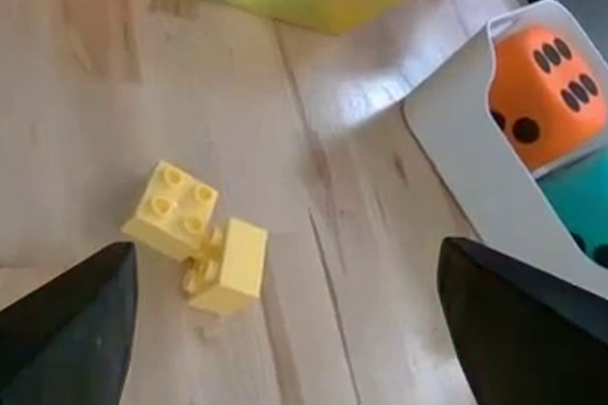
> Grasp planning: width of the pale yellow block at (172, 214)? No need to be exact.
About 3 centimeters
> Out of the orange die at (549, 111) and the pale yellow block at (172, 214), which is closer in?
The pale yellow block
